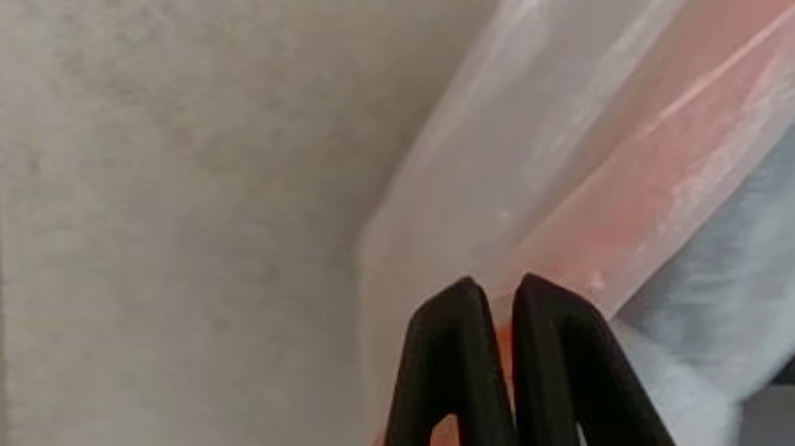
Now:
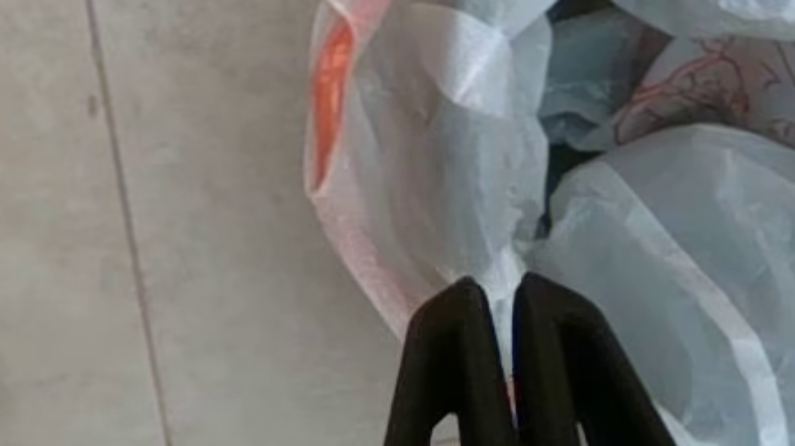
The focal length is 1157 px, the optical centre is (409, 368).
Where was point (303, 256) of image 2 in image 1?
[244, 408]
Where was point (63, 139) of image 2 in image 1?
out of view
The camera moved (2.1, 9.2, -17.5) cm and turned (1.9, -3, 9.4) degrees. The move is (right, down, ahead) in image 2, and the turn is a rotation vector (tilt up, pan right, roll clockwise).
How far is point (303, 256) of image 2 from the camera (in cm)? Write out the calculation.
Match in image 1: (244, 408)
Lens distortion: small
Corrected for the turn = (244, 408) rotated by (-1.9, 3, -9.4) degrees = (317, 467)
Parallax in y = 467 - 256 = 211 px
Pixels from centre = 467 - 368 = 99 px
Depth = (focal length × move down - pixels from centre × move ahead) / parallax = (1157 × 9.2 - 99 × (-17.5)) / 211 = (10644.4 - (-1732.5)) / 211 = 12376.9 / 211 = 58.7 cm
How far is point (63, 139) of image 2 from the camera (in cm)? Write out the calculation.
Match in image 1: out of view, so can't triangulate
Estimated depth ≈ 55.8 cm
